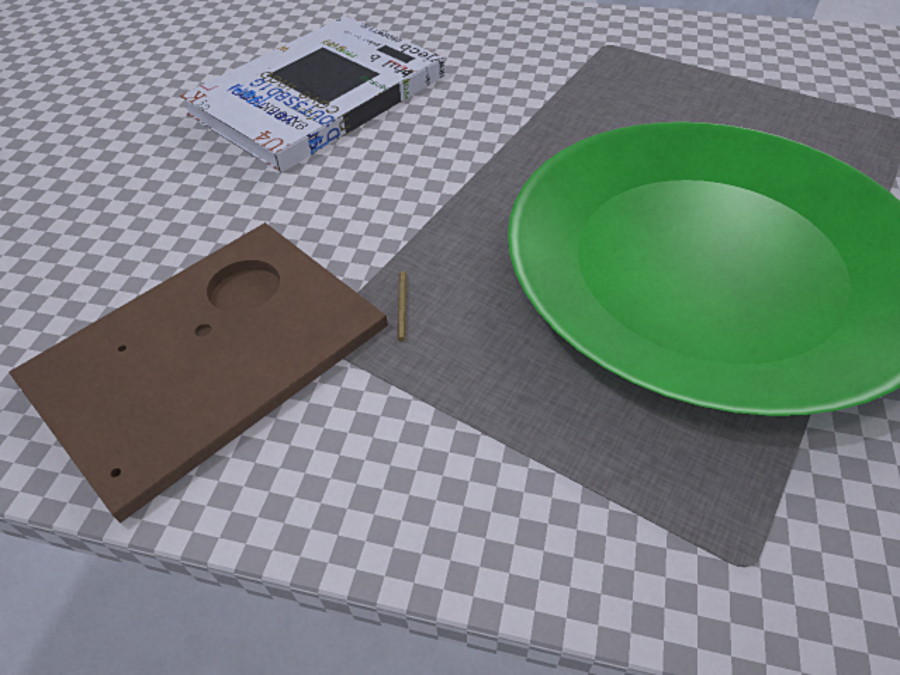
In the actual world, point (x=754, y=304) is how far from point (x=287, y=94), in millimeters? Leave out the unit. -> 385
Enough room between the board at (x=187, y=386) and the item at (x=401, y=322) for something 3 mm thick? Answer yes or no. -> Yes.
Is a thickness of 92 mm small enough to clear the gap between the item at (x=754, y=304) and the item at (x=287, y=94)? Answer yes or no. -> Yes.
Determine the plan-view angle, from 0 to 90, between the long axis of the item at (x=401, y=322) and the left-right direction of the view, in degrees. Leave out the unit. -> 88
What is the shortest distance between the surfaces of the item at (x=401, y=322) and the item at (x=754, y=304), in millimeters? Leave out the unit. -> 67
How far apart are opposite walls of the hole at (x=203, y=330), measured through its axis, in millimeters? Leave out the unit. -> 10
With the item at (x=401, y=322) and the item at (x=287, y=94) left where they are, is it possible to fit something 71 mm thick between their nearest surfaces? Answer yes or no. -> Yes.
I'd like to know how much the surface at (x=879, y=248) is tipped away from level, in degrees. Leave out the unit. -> 22
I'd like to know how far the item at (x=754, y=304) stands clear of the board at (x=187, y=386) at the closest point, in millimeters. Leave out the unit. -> 80
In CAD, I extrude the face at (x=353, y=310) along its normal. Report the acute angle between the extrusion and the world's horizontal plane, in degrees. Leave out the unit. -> 90
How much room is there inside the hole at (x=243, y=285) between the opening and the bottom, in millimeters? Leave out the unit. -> 9
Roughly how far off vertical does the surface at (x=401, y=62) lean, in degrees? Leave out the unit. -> 90
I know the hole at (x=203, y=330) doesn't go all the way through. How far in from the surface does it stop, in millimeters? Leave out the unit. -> 3
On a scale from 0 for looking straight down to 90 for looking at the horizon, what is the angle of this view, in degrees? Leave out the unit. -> 40
